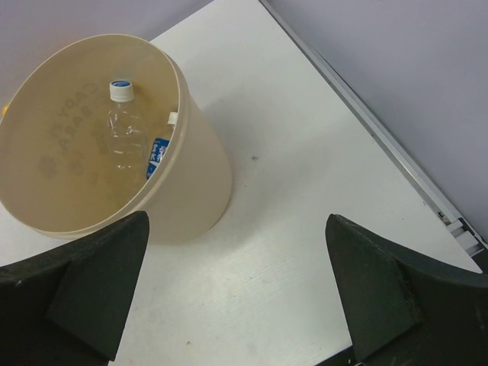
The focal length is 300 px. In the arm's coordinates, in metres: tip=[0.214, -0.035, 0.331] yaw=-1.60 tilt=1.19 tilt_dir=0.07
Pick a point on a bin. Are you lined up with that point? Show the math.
Bin: at (194, 191)
Where the gripper would land if it went straight down: (292, 258)
Offset right in the image: about -0.098 m
Offset up in the image: about 0.070 m
Image right, in the arm's axes = (cos(yaw), sin(yaw)) = (cos(-1.60), sin(-1.60)) = (-0.029, -1.000)
Image up, in the arm's axes = (-sin(yaw), cos(yaw)) = (1.000, -0.029)
Move = offset right * image right + offset up * image up = -0.098 * (-0.029, -1.000) + 0.070 * (1.000, -0.029) = (0.073, 0.096) m
Goal = tip + move = (0.214, -0.035) + (0.073, 0.096) = (0.287, 0.061) m
Length of the move = sqrt(0.073^2 + 0.096^2) = 0.121 m
Lined up (within 0.02 m)? 0.121 >= 0.02, so no
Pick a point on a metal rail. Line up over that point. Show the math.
Metal rail: at (396, 163)
Where the gripper would land if it went straight down: (292, 258)
Offset right in the image: about 0.167 m
Offset up in the image: about 0.143 m
Image right, in the arm's axes = (cos(yaw), sin(yaw)) = (cos(-1.60), sin(-1.60)) = (-0.029, -1.000)
Image up, in the arm's axes = (-sin(yaw), cos(yaw)) = (1.000, -0.029)
Move = offset right * image right + offset up * image up = 0.167 * (-0.029, -1.000) + 0.143 * (1.000, -0.029) = (0.138, -0.171) m
Goal = tip + move = (0.214, -0.035) + (0.138, -0.171) = (0.352, -0.206) m
Length of the move = sqrt(0.138^2 + (-0.171)^2) = 0.220 m
Lined up before the move (within 0.02 m)? 0.220 >= 0.02, so no
